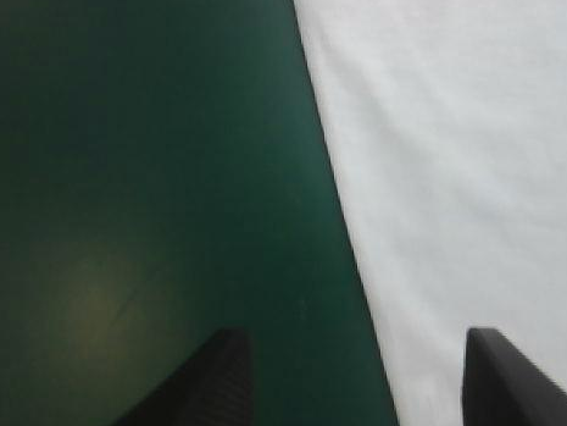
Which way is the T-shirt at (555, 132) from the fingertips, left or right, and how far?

right: 82 mm

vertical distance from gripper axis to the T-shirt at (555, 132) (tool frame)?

up: 14 mm

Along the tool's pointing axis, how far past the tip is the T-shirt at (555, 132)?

~143 mm

